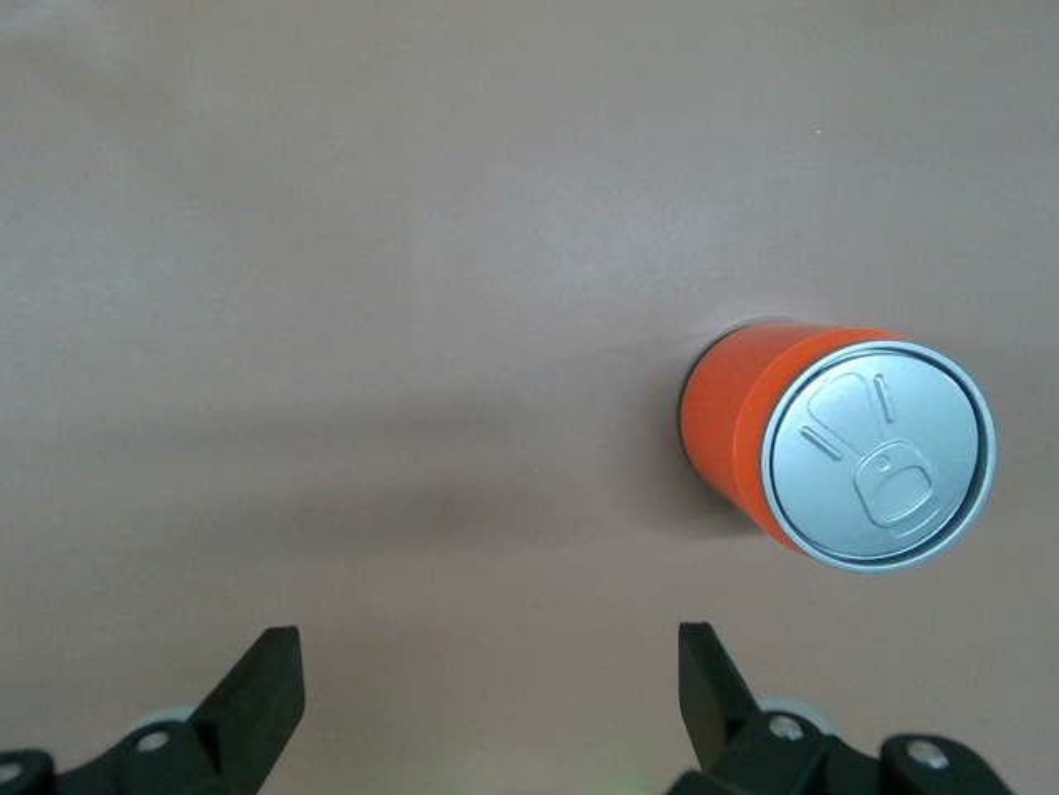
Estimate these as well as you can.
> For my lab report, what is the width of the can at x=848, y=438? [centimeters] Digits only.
16.5
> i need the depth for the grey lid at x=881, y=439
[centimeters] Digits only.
44.1
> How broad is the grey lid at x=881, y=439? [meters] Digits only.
0.164
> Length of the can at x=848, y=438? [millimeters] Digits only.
254
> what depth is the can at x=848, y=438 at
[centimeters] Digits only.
44.1
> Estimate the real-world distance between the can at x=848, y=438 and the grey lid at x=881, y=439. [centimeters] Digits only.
2.3
